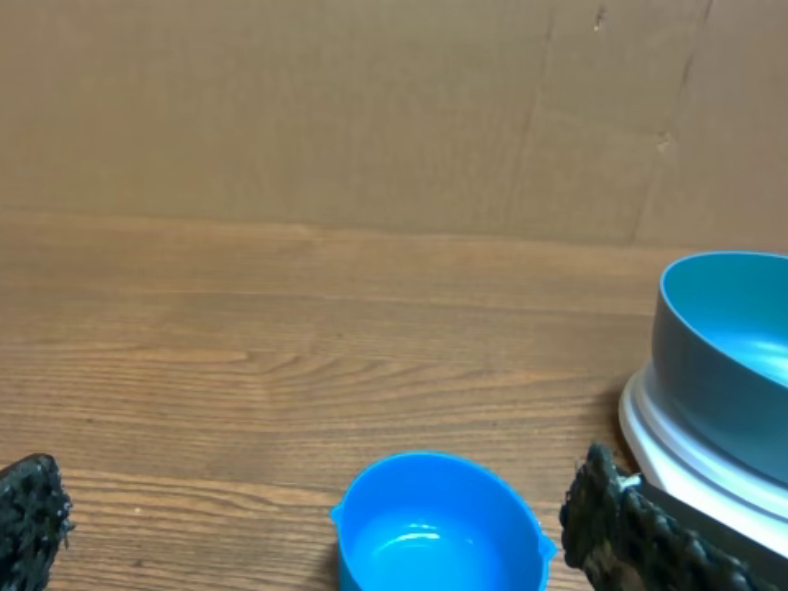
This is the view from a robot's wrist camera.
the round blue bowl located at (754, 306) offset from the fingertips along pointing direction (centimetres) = 23.6
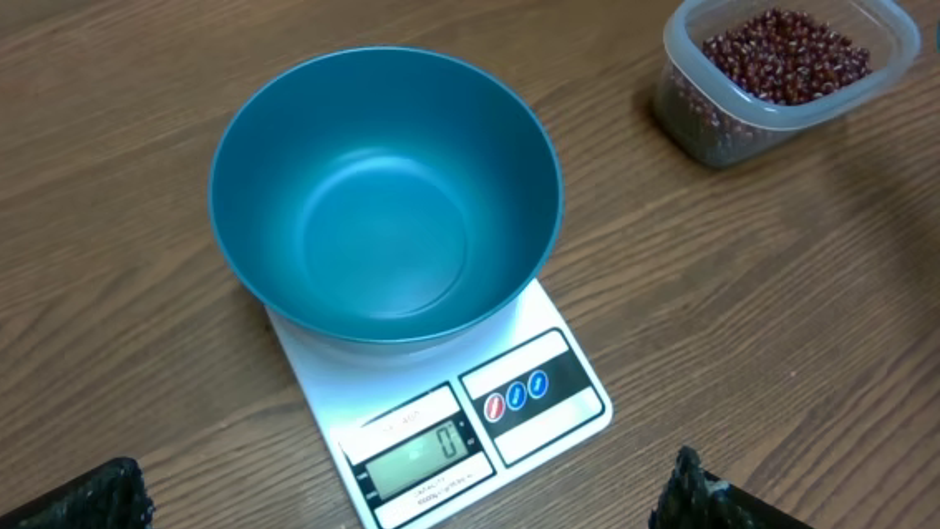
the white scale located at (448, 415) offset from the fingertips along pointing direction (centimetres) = 16.4
